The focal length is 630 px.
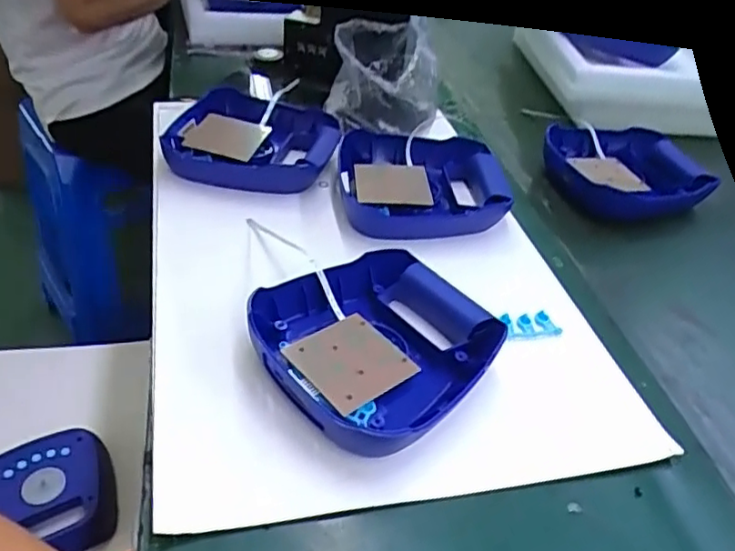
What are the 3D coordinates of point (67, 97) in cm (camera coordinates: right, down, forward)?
(-49.6, -29.4, 101.6)

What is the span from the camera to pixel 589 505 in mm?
436

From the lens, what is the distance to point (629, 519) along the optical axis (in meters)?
0.43

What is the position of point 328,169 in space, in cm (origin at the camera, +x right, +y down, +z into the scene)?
(-4.4, -12.0, 70.4)

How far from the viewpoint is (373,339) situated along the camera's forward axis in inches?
19.47

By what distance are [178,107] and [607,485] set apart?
0.64m

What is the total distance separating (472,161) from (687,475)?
397mm

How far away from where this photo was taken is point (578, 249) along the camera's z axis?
700 millimetres

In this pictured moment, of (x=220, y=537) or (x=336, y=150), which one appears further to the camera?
(x=336, y=150)

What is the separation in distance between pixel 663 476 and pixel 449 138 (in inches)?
17.59

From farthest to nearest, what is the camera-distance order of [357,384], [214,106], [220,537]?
[214,106] > [357,384] > [220,537]

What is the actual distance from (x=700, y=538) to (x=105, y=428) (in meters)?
0.95

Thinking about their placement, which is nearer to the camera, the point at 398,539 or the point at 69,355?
the point at 398,539

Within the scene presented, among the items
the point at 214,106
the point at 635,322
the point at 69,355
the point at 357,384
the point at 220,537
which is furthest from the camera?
the point at 69,355

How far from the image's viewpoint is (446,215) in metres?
0.66

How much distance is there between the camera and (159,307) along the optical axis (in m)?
0.80

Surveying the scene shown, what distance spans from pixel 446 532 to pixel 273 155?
1.509 feet

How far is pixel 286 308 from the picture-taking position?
52.7 centimetres

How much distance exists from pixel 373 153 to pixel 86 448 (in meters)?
0.56

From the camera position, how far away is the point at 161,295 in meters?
0.78

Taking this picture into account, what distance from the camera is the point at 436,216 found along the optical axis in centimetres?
65.2

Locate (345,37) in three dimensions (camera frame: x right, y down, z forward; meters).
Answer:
(-0.027, -0.283, 0.744)
